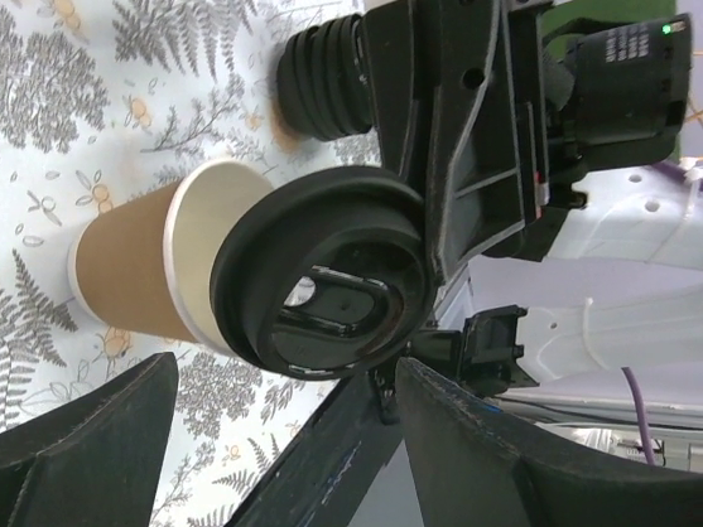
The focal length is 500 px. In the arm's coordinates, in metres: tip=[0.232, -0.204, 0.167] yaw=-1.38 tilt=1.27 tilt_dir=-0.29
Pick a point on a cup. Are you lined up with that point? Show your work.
Cup: at (143, 259)
Going straight down, the gripper lands at: (27, 368)
Gap right in the image ≈ 0.004 m
Gap up in the image ≈ 0.043 m
Image right, in the arm's axes = (cos(yaw), sin(yaw)) = (cos(-1.38), sin(-1.38)) = (0.190, -0.982)
Image up, in the arm's axes = (-sin(yaw), cos(yaw)) = (0.982, 0.190)
Move = gap right × image right + gap up × image up = 0.004 × (0.190, -0.982) + 0.043 × (0.982, 0.190) = (0.043, 0.004) m
Goal = tip + move = (0.232, -0.204) + (0.043, 0.004) = (0.275, -0.200) m
Distance to move = √(0.043² + 0.004²) = 0.043 m
Lined up (within 0.02 m)? 0.043 ≥ 0.02, so no
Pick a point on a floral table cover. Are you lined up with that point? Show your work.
Floral table cover: at (44, 112)
Going straight down, the gripper lands at: (27, 368)
Gap right in the image ≈ -0.004 m
Gap up in the image ≈ 0.125 m
Image right, in the arm's axes = (cos(yaw), sin(yaw)) = (cos(-1.38), sin(-1.38)) = (0.190, -0.982)
Image up, in the arm's axes = (-sin(yaw), cos(yaw)) = (0.982, 0.190)
Move = gap right × image right + gap up × image up = -0.004 × (0.190, -0.982) + 0.125 × (0.982, 0.190) = (0.122, 0.028) m
Goal = tip + move = (0.232, -0.204) + (0.122, 0.028) = (0.354, -0.176) m
Distance to move = √(0.122² + 0.028²) = 0.125 m
Lined up (within 0.02 m)? 0.125 ≥ 0.02, so no
